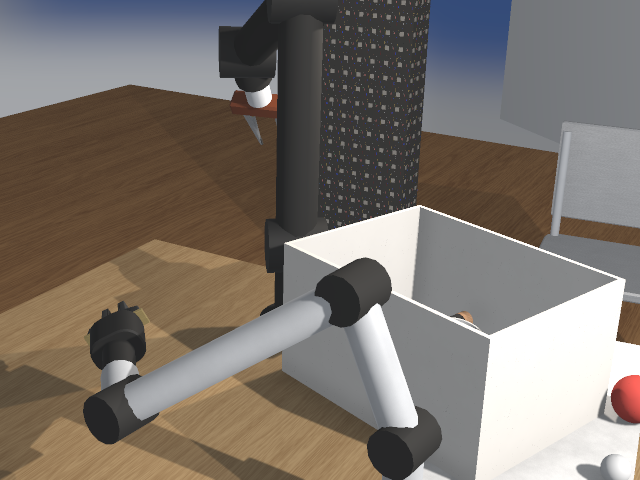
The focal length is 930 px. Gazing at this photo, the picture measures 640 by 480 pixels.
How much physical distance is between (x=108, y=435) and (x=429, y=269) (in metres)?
0.70

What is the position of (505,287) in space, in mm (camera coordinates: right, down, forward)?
(296, 76, 1490)

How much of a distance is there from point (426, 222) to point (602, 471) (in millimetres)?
527

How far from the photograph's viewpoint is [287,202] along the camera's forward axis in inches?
59.41

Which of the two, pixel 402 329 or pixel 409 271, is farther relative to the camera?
pixel 409 271

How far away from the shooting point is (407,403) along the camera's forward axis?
1.06 meters

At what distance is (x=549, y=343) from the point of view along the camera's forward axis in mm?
1239

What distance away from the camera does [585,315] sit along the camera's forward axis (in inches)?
50.43

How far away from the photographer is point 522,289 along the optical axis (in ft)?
4.81

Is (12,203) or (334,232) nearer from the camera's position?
(334,232)

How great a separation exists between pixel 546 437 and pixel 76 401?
68.7 centimetres

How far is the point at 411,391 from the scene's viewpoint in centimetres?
127.2

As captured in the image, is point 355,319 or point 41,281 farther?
point 41,281

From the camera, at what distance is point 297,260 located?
1.40 metres

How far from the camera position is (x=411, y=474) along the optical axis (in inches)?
42.15

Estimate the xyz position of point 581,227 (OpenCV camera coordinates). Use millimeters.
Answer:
(1285, -61, 4592)

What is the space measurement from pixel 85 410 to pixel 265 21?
0.70 m
